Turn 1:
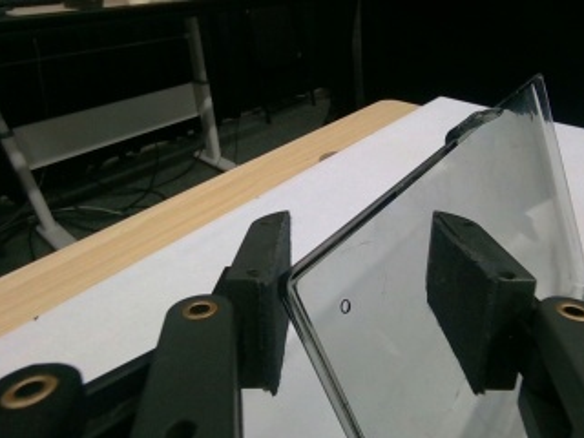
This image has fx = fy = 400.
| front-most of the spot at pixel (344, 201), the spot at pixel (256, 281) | The spot at pixel (256, 281) |
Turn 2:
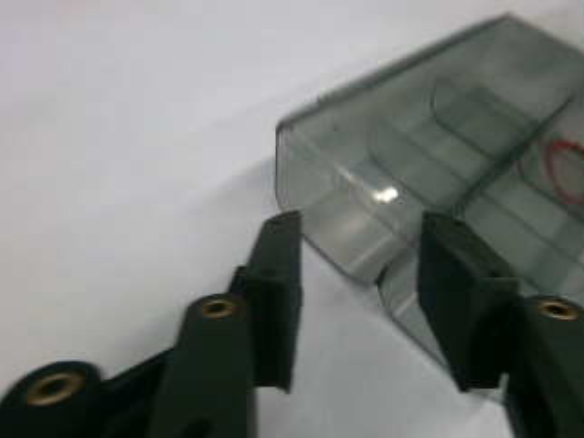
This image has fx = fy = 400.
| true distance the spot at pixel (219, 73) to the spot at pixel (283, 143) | 0.4 ft |
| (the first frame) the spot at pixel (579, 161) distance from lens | 1.4 ft |
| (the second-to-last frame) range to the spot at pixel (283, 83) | 7.8 ft |
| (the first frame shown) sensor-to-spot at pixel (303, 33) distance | 7.6 ft |
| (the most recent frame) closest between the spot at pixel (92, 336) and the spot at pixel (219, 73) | The spot at pixel (92, 336) |
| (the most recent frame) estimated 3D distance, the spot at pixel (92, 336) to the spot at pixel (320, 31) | 0.8 ft |
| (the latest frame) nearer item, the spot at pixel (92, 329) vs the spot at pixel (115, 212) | The spot at pixel (92, 329) |
